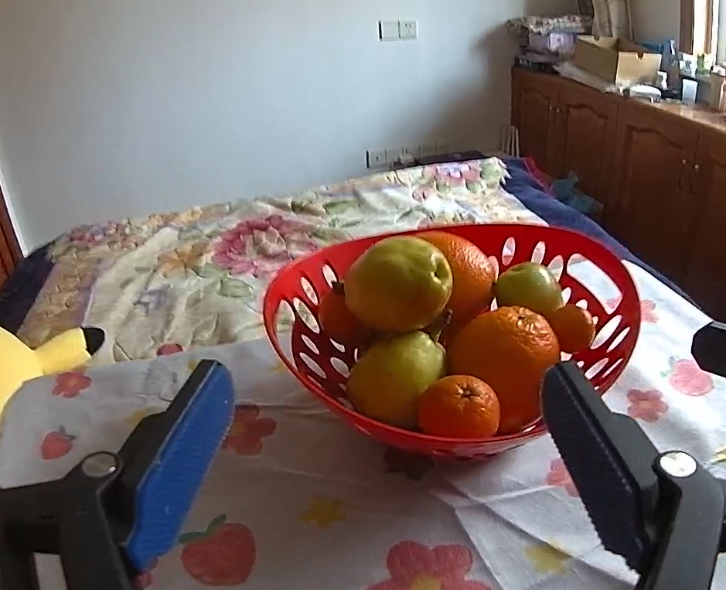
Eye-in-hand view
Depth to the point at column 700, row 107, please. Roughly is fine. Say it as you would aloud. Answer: one thousand two hundred seventy-four millimetres
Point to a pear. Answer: column 397, row 284
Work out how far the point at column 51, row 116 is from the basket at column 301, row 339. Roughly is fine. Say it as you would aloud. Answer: two thousand thirty millimetres
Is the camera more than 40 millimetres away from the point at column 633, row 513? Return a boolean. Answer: true
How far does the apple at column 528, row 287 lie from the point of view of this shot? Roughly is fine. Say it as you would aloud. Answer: three hundred twenty-two millimetres
